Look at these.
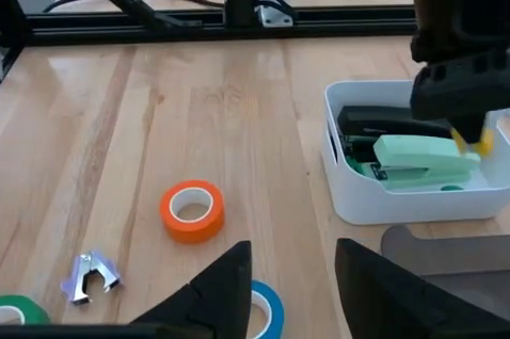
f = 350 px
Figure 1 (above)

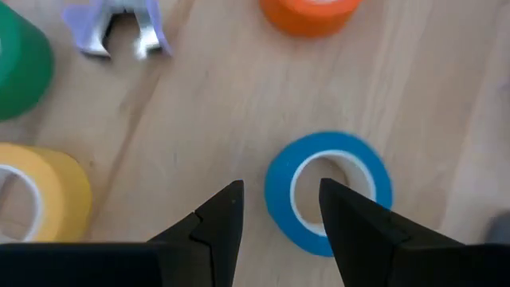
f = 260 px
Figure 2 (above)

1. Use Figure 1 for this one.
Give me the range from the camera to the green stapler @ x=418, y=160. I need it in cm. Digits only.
34.6
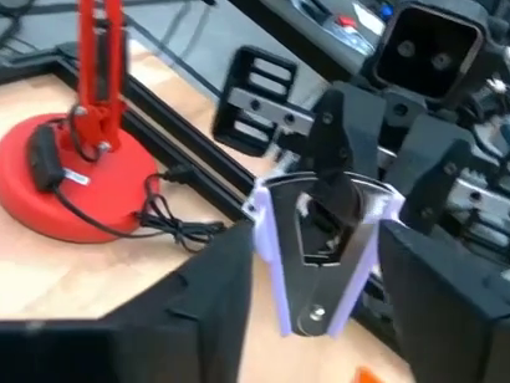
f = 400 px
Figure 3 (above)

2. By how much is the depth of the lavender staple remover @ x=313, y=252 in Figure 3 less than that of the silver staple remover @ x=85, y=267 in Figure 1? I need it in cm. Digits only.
16.7
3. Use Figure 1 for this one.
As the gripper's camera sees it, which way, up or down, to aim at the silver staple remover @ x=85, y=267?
down
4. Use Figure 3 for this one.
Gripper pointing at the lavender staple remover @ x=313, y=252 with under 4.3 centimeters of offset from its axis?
yes
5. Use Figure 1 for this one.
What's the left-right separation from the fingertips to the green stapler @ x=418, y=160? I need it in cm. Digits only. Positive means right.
14.8
